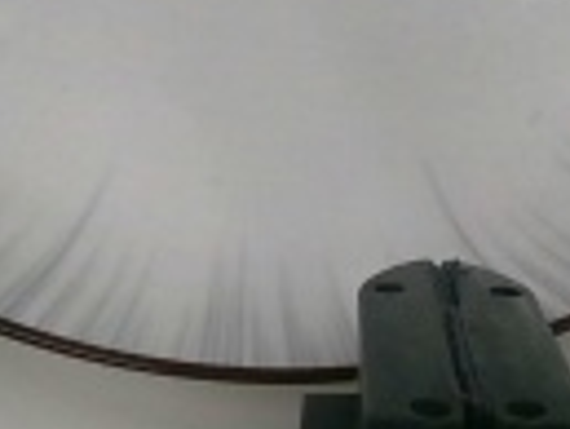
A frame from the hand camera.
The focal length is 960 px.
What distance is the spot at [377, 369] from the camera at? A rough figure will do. 0.08m
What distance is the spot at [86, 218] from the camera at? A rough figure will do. 0.13m
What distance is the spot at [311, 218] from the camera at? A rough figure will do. 0.14m
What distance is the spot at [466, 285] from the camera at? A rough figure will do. 0.10m
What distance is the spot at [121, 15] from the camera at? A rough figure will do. 0.15m
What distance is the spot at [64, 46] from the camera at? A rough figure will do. 0.14m
